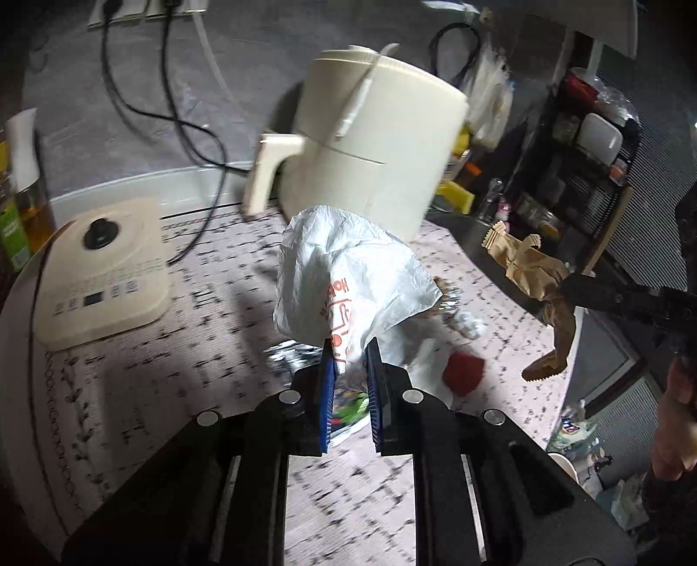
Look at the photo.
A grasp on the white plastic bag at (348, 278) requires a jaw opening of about 7.1 cm.
